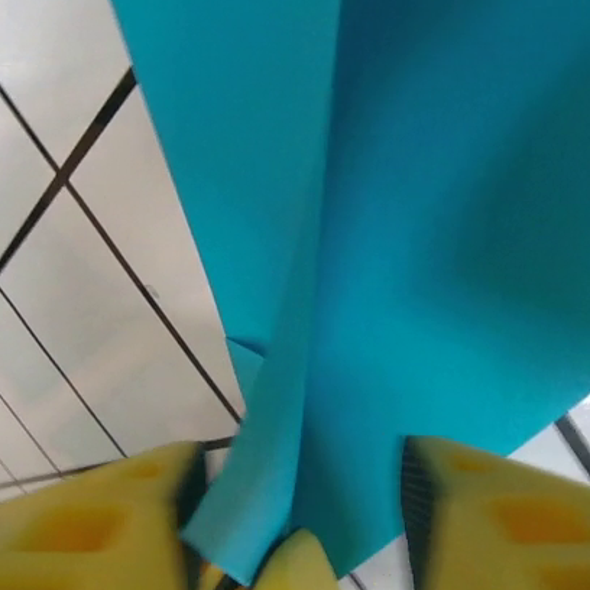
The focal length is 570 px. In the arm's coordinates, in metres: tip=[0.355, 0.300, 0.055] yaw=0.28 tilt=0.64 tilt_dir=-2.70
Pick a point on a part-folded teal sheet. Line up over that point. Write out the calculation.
Part-folded teal sheet: pixel (370, 77)
Where the gripper would land: (411, 341)
Offset right in the picture: about -0.012 m
Offset up in the picture: about 0.051 m
Picture right, in the arm's axes = (cos(yaw), sin(yaw)) = (cos(0.28), sin(0.28)) = (0.961, 0.276)
Picture up, in the arm's axes = (-sin(yaw), cos(yaw)) = (-0.276, 0.961)
Move = offset right * picture right + offset up * picture up = -0.012 * (0.961, 0.276) + 0.051 * (-0.276, 0.961) = (-0.026, 0.046) m
New position = tip + move = (0.355, 0.300) + (-0.026, 0.046) = (0.329, 0.346) m
Length of the move = sqrt((-0.026)^2 + 0.046^2) = 0.053 m
Lined up to begin with (within 0.02 m)? 0.053 >= 0.02, so no
